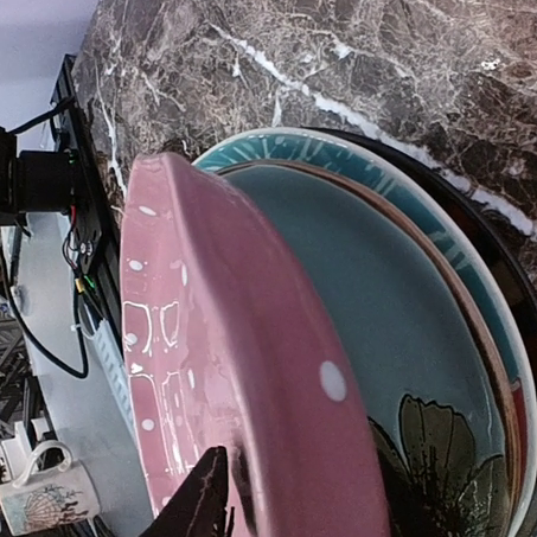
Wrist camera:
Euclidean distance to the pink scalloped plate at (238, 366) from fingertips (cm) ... 4.4
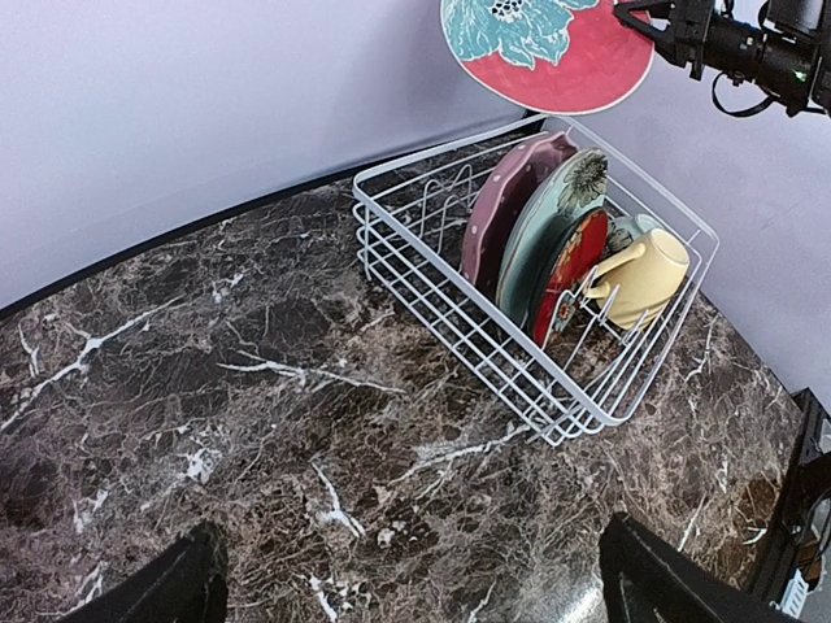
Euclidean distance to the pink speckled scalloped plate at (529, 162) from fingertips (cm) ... 33.0
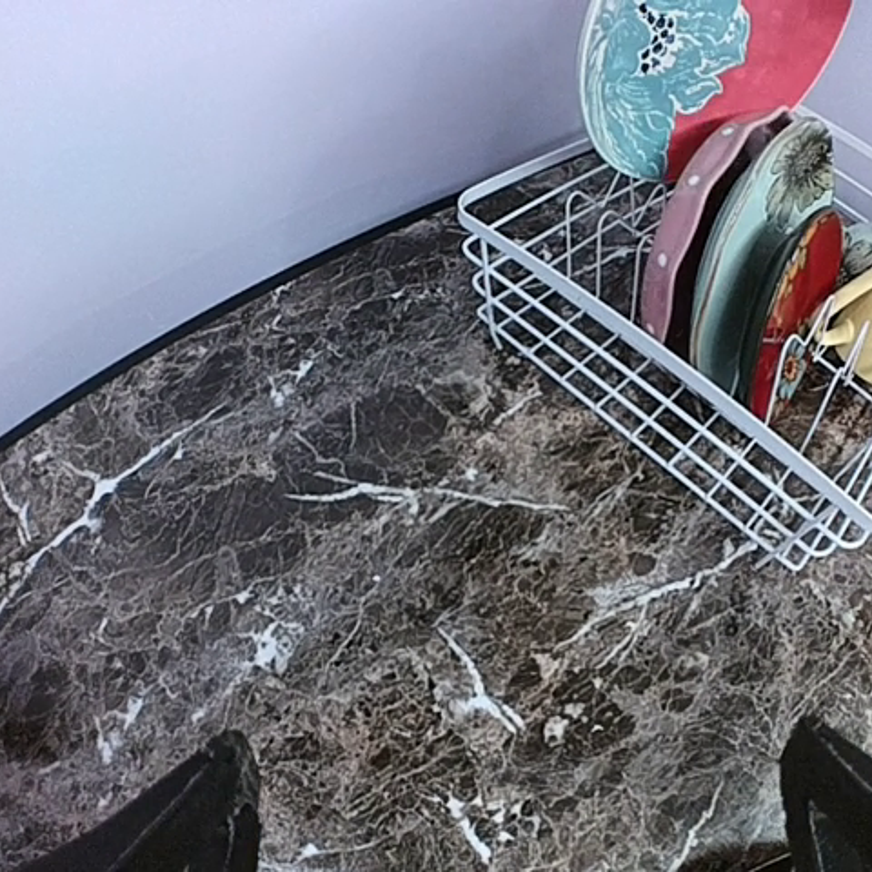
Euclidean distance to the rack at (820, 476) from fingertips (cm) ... 22.5
